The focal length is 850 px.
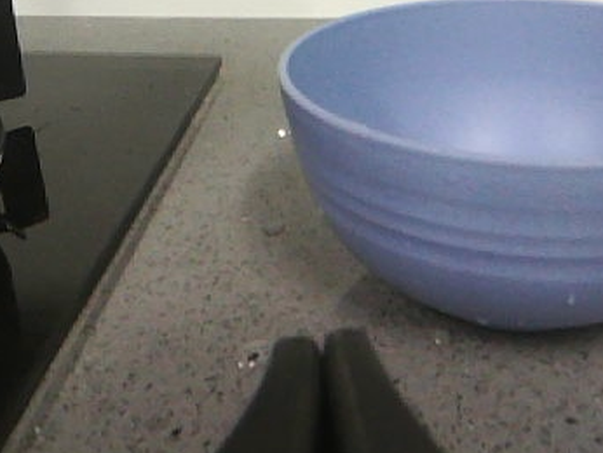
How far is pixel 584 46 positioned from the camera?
0.311 meters

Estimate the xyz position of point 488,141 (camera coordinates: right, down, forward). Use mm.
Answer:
(74, -33, 332)

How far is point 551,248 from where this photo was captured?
7.94 inches

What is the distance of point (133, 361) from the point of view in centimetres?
25.3

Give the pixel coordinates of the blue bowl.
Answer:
(542, 157)

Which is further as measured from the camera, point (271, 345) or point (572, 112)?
point (572, 112)

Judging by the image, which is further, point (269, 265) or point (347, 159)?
point (269, 265)

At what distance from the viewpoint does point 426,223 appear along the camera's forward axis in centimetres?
21.1

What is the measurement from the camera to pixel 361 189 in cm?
21.9

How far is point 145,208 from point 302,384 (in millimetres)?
248

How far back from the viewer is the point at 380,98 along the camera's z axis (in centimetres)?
31.8

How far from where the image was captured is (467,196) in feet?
0.652

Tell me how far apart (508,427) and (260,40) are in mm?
356

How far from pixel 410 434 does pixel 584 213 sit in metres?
0.121

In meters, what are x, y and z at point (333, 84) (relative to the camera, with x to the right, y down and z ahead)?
(0.011, -0.050, 0.296)

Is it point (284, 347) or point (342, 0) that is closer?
point (284, 347)

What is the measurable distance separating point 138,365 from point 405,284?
8.1 centimetres

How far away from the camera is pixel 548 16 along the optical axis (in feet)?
1.032
